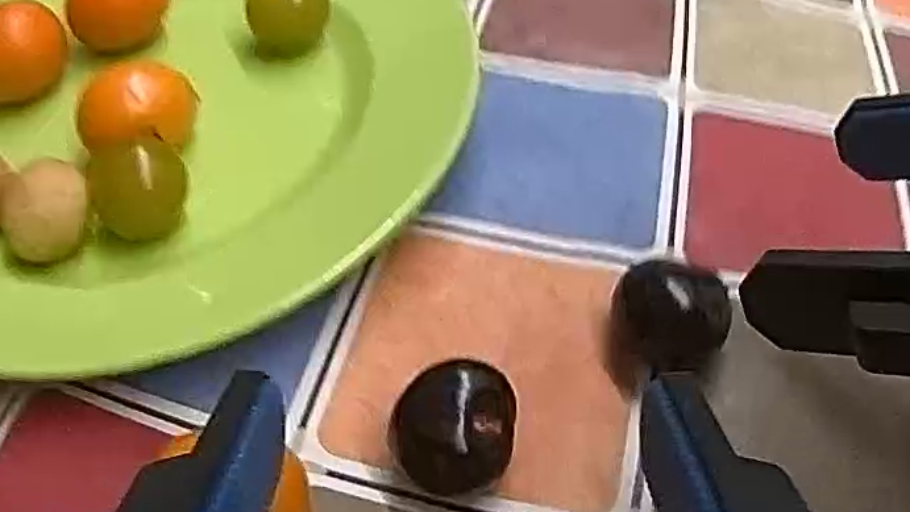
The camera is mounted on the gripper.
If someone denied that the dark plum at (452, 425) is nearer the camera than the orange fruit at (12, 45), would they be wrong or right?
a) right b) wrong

b

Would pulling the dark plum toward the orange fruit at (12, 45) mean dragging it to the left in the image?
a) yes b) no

a

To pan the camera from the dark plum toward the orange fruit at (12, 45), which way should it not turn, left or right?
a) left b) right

b

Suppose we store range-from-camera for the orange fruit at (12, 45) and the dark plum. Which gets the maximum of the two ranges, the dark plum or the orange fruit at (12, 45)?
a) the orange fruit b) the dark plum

a

